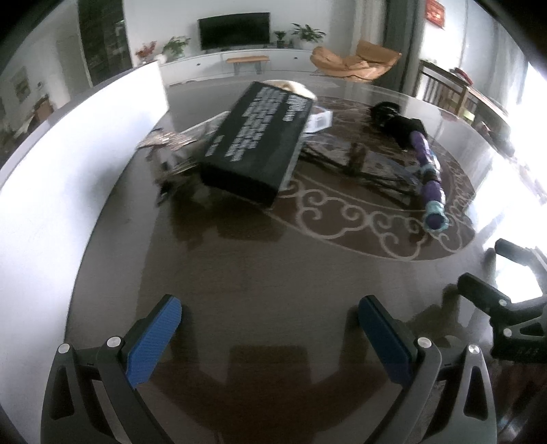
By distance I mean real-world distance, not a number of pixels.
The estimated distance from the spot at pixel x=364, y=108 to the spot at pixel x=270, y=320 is 0.37 m.
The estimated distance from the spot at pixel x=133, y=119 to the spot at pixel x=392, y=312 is 0.33 m.
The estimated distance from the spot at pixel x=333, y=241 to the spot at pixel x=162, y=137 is 0.14 m.
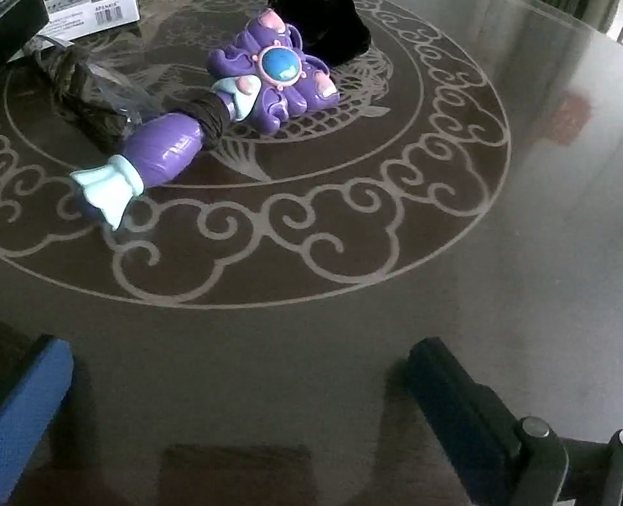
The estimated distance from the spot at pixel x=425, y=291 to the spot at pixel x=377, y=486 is 0.07 m.
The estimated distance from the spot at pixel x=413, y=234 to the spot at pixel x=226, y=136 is 0.09 m.
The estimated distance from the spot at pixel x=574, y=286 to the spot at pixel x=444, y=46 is 0.19 m.
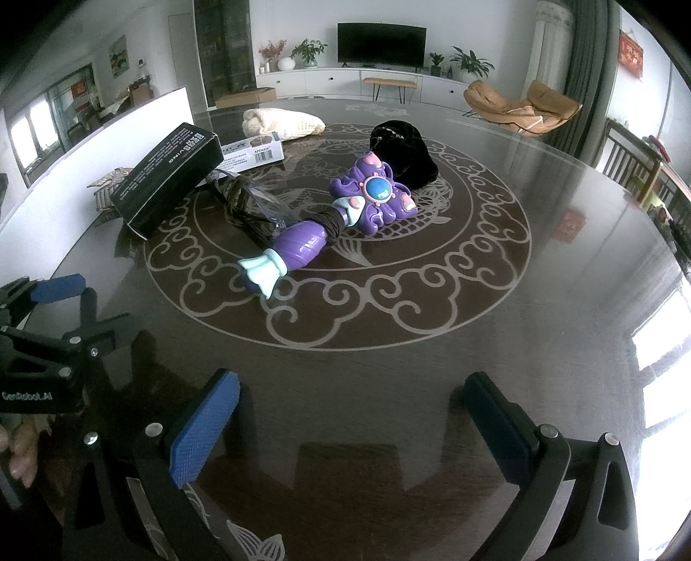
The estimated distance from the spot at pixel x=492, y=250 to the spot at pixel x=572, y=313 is 0.08 m.
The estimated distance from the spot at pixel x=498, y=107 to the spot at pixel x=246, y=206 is 1.91 m.
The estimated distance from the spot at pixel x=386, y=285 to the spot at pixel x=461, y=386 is 0.07 m.
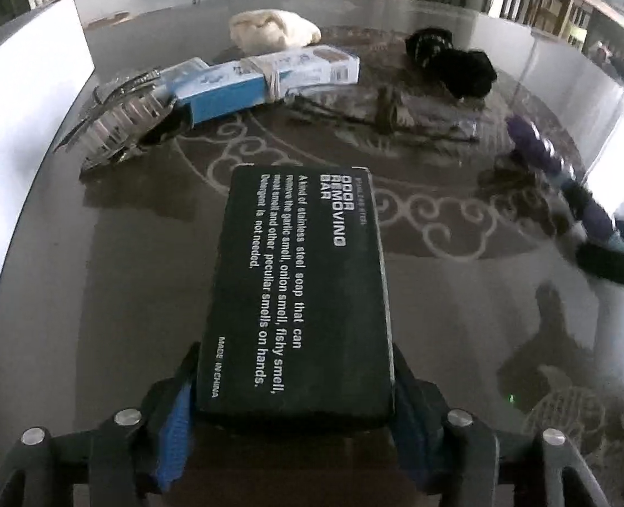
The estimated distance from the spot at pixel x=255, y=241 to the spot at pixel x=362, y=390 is 0.06 m.
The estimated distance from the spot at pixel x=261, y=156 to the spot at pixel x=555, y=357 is 0.20 m.
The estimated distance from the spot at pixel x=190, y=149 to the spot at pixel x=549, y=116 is 0.33 m.
